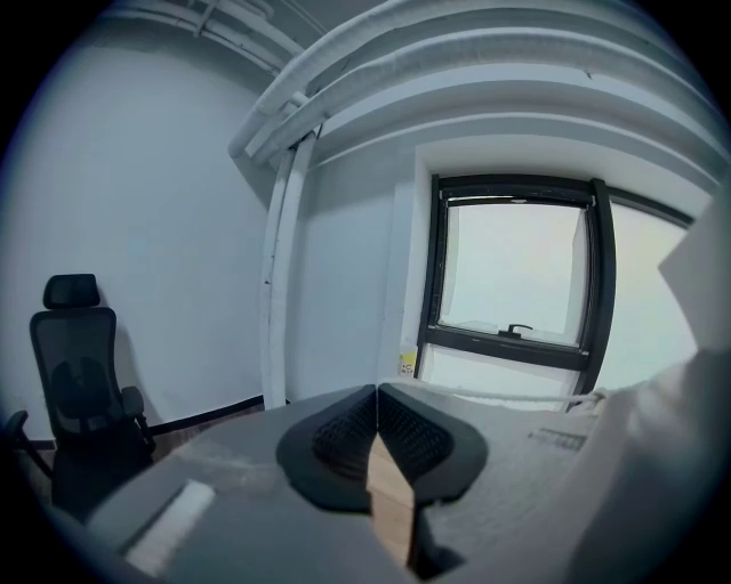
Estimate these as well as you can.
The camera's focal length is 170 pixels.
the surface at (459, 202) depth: 0.796 m.
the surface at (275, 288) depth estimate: 0.876 m.
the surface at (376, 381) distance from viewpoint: 0.739 m.
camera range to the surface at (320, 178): 1.017 m.
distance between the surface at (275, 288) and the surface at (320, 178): 0.789 m.
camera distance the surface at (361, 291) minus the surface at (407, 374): 0.161 m.
